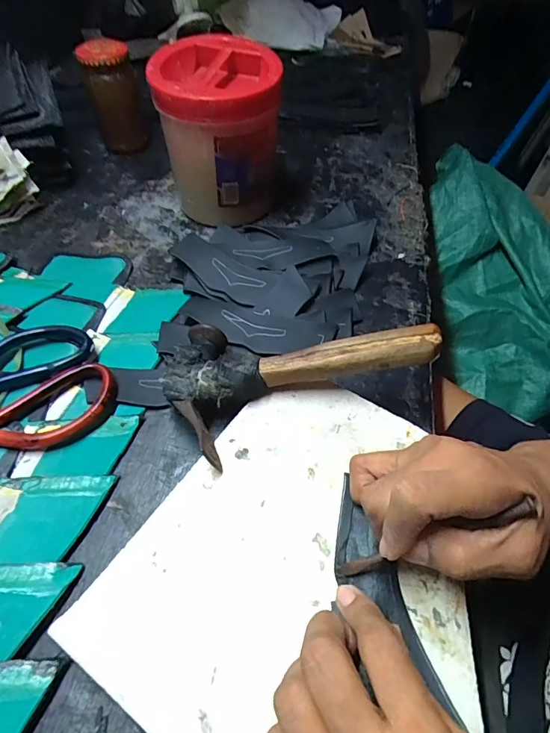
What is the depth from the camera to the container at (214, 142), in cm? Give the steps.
Edge pixels: (214, 33), (214, 226)
Actual size across the line of sight ≈ 19.3 cm
Apparent size = 226 - 33 = 193 px
Focal length ≈ 420 px
Distance from the camera = focal length × actual size / apparent size = 420 × 19.3 / 193 = 42.0 cm
